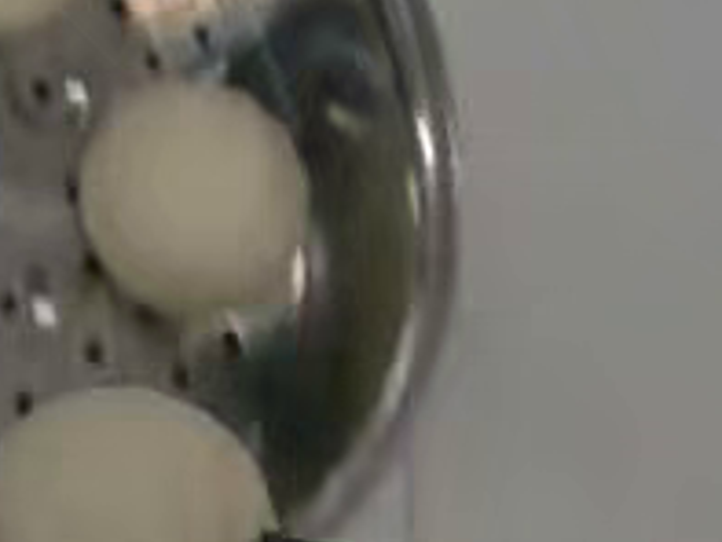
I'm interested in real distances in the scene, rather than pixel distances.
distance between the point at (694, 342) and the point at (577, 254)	6.4cm
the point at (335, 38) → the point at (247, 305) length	9.1cm
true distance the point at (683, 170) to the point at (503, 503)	16.6cm
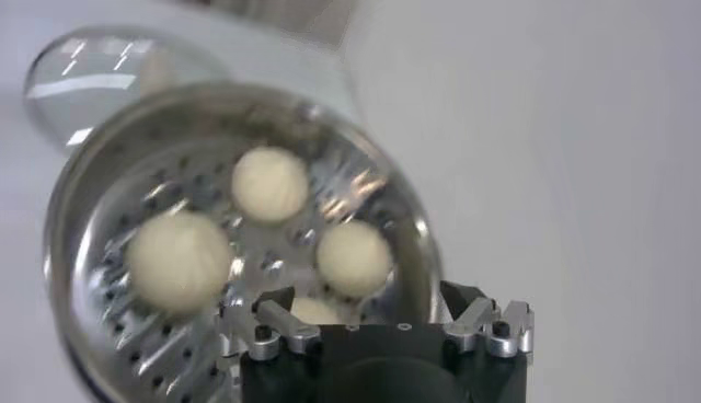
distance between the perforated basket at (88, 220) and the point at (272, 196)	14.1cm
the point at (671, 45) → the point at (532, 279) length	28.1cm
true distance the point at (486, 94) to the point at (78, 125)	56.0cm
